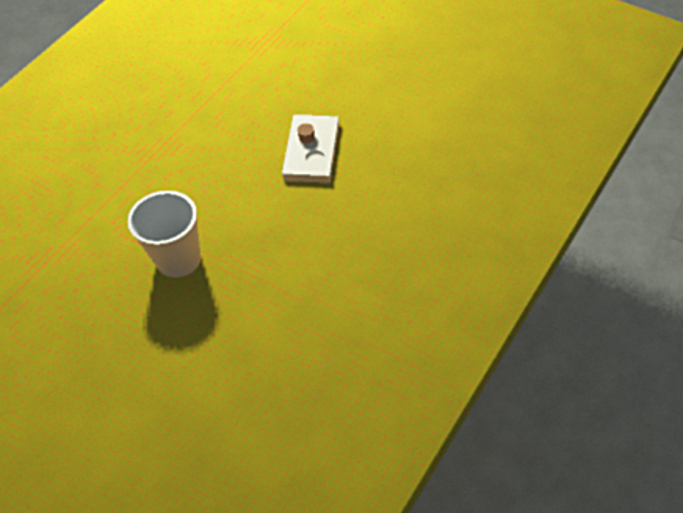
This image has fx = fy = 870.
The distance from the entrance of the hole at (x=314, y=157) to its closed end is 0.4 cm.
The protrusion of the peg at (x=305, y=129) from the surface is 1.5 cm.
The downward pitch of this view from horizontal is 53°.
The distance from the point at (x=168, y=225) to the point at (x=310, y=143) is 21.0 cm.
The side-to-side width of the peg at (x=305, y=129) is 2.1 cm.
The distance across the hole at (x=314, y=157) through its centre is 2.5 cm.
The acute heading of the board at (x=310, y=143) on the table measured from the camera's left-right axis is 84°.
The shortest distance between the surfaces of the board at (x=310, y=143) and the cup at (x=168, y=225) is 13.5 cm.
